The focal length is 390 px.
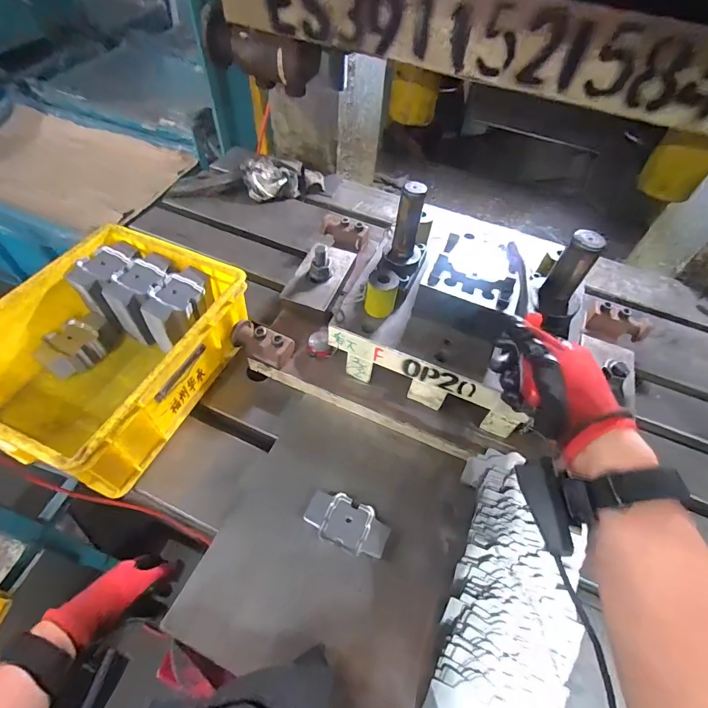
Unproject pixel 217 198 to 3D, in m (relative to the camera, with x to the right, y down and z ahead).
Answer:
(-0.331, -0.377, 0.946)

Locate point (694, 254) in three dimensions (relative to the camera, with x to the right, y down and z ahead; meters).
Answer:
(0.797, -0.234, 0.915)

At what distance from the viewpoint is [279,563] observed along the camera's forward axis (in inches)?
18.80

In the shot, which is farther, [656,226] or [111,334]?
[656,226]

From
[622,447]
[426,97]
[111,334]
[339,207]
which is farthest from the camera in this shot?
[426,97]

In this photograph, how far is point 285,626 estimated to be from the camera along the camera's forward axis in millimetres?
447

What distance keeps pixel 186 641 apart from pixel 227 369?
360 millimetres

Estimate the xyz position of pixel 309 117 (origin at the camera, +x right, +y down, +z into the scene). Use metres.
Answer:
(-0.121, -0.645, 1.064)

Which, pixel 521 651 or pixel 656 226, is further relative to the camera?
pixel 656 226

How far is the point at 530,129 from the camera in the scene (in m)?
1.746

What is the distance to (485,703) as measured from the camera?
409 millimetres

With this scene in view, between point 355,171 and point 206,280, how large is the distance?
0.730 metres

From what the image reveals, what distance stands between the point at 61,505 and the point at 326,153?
3.722 feet

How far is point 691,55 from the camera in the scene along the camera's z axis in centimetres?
22.7

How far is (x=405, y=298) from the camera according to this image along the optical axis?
58.1 cm

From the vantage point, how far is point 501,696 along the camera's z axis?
41.1 cm

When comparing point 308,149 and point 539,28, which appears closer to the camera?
point 539,28

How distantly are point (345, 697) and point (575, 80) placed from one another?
0.587 m

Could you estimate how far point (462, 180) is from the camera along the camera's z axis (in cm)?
198.0

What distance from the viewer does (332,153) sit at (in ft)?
3.531

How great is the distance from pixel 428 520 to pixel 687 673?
31.8 centimetres

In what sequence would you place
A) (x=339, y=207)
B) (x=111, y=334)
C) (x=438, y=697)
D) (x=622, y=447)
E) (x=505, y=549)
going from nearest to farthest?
(x=622, y=447) → (x=438, y=697) → (x=505, y=549) → (x=111, y=334) → (x=339, y=207)

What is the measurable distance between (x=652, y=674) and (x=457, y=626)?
0.763 feet
